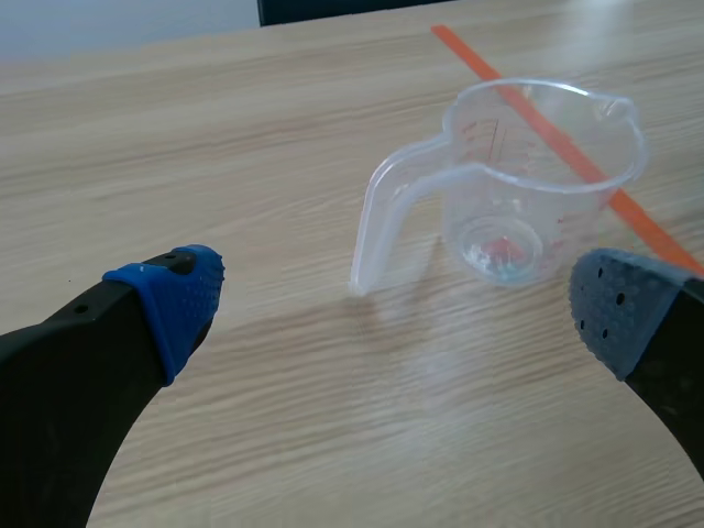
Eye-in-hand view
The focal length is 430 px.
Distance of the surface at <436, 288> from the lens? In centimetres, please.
25.5 centimetres
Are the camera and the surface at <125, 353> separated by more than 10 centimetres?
no
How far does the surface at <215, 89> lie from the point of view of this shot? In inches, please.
16.1 inches
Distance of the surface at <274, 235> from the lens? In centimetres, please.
28.4 centimetres
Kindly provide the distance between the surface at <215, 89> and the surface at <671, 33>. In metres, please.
0.493 metres
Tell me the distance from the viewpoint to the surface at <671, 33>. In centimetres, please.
47.2 centimetres
